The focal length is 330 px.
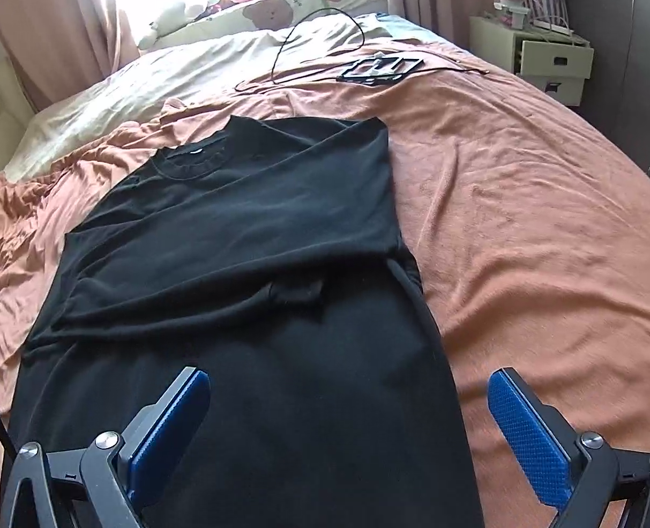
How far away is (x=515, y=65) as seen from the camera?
0.988 metres

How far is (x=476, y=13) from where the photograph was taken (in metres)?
1.079

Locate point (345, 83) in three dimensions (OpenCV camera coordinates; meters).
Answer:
(0.033, -0.337, 0.568)

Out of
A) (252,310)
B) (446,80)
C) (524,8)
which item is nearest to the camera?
(252,310)

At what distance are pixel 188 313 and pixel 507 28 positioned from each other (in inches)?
56.62

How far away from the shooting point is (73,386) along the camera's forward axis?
0.829ft

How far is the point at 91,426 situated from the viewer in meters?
0.223

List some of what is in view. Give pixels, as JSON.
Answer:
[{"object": "bedspread", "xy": [567, 247]}, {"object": "thin cable", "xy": [362, 32]}]

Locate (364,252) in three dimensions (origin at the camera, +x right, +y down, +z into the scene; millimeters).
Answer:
(36, -11, 310)

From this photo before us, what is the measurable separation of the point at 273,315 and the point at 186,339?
3.35 inches

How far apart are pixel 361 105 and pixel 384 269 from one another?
0.345m

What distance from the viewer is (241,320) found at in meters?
0.293

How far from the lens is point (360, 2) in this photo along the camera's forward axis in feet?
3.968

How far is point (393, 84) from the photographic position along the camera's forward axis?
0.533 metres

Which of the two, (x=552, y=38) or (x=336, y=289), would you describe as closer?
(x=336, y=289)

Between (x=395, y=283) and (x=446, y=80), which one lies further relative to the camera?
(x=446, y=80)

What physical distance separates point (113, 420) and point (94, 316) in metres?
0.121

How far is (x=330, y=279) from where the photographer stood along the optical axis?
31.2cm
